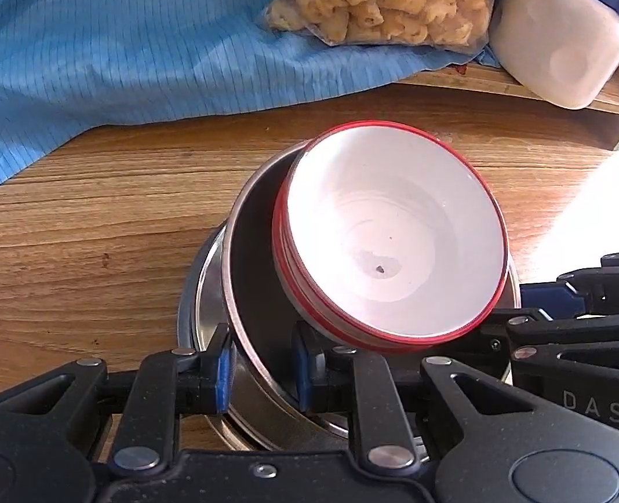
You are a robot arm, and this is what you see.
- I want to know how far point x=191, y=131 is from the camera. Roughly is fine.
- Roughly 11 inches.
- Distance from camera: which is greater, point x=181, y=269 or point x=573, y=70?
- I'd go with point x=573, y=70.
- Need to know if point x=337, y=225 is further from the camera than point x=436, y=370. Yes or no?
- yes
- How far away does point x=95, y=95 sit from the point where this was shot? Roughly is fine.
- 9 inches or so.
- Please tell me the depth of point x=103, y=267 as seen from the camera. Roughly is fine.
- I'd say 9 inches.
